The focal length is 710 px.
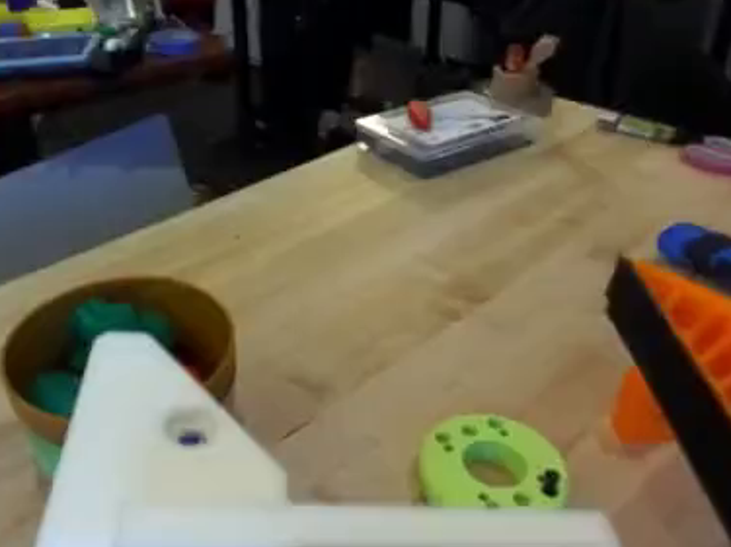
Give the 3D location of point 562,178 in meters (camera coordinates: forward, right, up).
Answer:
(0.850, 0.224, 0.111)

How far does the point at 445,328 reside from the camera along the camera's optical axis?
600mm

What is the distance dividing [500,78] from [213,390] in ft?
2.438

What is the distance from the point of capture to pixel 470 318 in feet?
2.010

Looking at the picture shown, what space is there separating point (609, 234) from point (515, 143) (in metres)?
0.223

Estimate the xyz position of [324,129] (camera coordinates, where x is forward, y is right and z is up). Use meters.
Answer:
(2.716, -0.160, 0.555)

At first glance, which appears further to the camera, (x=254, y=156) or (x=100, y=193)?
(x=254, y=156)

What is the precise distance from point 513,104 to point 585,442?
0.599 m

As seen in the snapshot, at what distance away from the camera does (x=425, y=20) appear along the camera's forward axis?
3287mm

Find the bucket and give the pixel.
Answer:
(215, 343)

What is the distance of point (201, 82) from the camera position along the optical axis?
3545 mm

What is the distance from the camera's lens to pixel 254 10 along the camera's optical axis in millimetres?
2926

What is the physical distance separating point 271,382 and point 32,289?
257mm

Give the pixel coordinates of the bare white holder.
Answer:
(174, 460)

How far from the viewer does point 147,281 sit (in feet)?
1.523

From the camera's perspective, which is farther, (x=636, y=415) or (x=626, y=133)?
(x=626, y=133)

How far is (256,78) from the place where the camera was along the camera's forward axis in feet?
9.888

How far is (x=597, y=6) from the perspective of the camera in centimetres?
170.5

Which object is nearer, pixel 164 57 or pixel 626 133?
pixel 626 133
